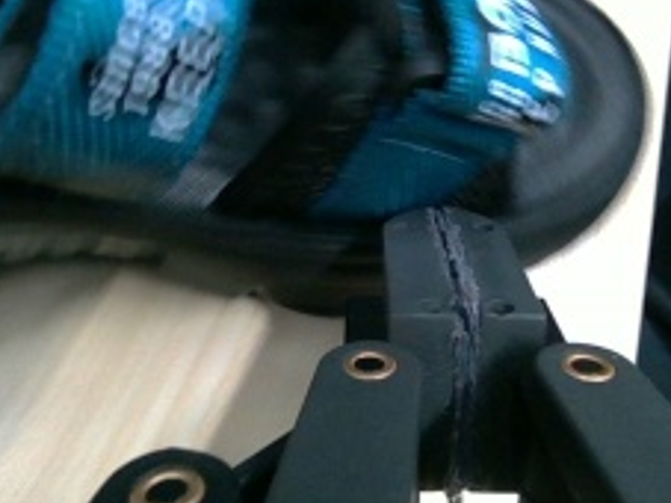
- sandal position in the image: (202, 87)
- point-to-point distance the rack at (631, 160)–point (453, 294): not found
